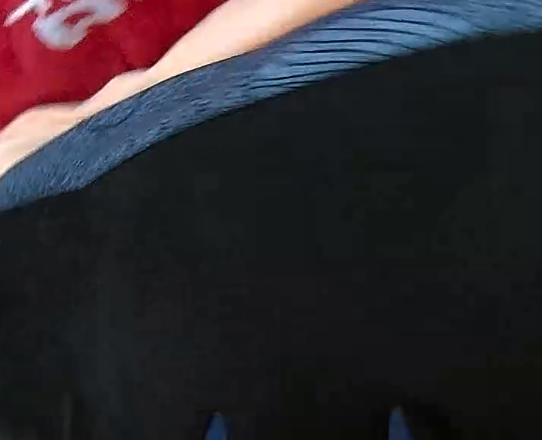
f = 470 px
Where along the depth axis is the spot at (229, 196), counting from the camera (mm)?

Roughly 188 mm

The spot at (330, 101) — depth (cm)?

Roughly 17.7 cm

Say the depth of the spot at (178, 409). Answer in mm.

Roughly 166 mm

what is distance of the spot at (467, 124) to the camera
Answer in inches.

Roughly 5.7 in

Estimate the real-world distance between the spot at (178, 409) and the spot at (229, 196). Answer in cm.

Roughly 8.6 cm

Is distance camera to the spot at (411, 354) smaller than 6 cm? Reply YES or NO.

NO

